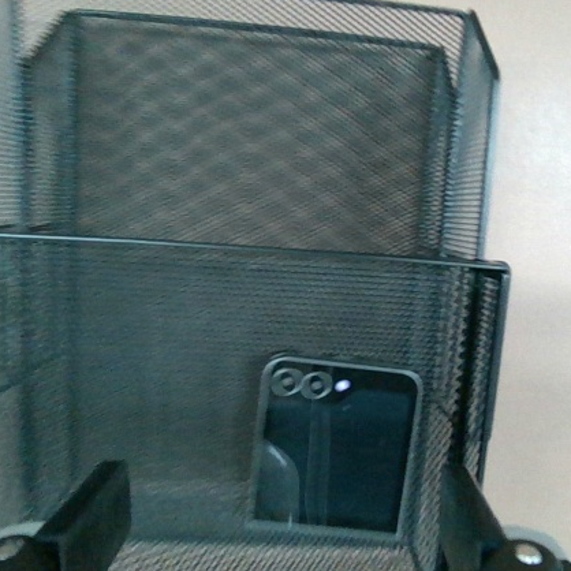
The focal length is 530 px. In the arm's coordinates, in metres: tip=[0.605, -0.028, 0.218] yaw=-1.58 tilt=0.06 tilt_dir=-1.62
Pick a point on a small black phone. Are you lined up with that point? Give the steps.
Small black phone: pixel (333, 450)
Going straight down, the gripper lands at: (288, 400)
Error right in the image ≈ 0.020 m
Error up in the image ≈ -0.024 m
Image right, in the arm's axes = (cos(yaw), sin(yaw)) = (cos(-1.58), sin(-1.58)) = (-0.009, -1.000)
Image up, in the arm's axes = (-sin(yaw), cos(yaw)) = (1.000, -0.009)
Move = error right × image right + error up × image up = 0.020 × (-0.009, -1.000) + (-0.024) × (1.000, -0.009) = (-0.024, -0.020) m
Target = tip + move = (0.605, -0.028) + (-0.024, -0.020) = (0.581, -0.048) m
Distance to move = √((-0.024)² + (-0.020)²) = 0.031 m
Lined up (within 0.02 m)? 0.031 ≥ 0.02, so no
